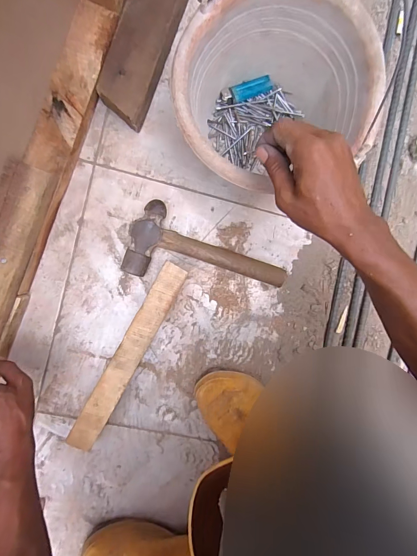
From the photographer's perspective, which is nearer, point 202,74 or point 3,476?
point 3,476

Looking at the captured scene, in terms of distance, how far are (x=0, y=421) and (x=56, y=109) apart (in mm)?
412

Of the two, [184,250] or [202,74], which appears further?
[184,250]

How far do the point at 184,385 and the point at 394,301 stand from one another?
0.363 metres

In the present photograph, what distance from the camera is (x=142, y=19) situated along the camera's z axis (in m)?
0.455

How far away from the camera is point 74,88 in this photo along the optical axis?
46.2cm

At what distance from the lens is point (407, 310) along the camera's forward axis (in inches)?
11.06

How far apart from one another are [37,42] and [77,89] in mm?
65

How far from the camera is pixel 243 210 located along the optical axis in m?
0.528

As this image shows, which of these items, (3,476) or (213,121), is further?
(213,121)

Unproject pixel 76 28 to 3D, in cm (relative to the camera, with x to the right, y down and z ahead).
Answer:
(-18.6, -35.2, 45.7)

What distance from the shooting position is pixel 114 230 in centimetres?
51.4

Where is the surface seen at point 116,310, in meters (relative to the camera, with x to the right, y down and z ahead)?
(-0.147, 0.053, 0.520)

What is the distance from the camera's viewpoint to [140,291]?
0.521m

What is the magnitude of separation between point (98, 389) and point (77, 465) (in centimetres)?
16.1

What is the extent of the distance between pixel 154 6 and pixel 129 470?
2.317 ft

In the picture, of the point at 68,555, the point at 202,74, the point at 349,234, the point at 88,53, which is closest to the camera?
the point at 349,234

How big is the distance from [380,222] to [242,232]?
273 millimetres

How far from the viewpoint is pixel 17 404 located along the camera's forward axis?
0.390 metres

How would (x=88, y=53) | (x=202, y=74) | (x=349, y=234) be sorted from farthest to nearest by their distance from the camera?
(x=88, y=53), (x=202, y=74), (x=349, y=234)

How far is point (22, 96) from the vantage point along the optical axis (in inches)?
16.51

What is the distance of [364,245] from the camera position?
0.270 metres

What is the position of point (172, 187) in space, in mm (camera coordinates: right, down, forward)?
(-57, -144, 512)
